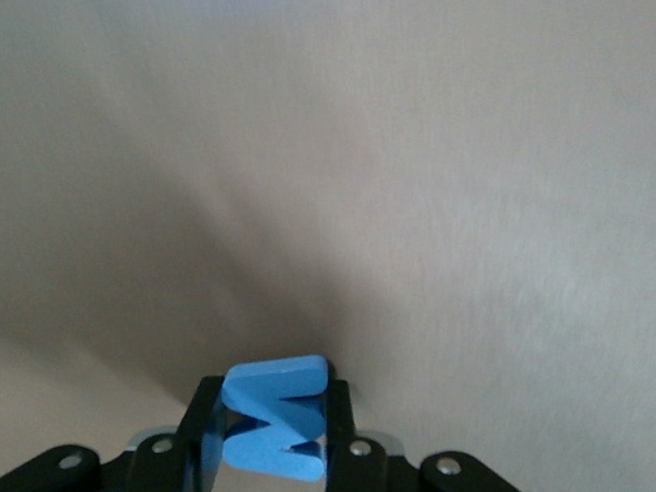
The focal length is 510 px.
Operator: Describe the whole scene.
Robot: A black two-fingered gripper at the bottom edge holds a blue, zigzag letter-shaped piece. Behind it is a plain, greyish-beige surface with soft shadows and a faint sheen. Nothing else is clearly visible.
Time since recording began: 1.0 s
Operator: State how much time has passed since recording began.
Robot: 1.0 s
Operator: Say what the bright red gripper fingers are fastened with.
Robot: The gripper fingers are black, not bright red, and they have round silver-coloured fasteners.
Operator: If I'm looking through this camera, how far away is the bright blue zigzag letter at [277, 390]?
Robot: Somewhere near 15 cm.
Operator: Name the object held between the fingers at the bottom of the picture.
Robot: A blue zigzag-shaped letter
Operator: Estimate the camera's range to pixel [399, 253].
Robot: It's roughly 15 cm from the lens.
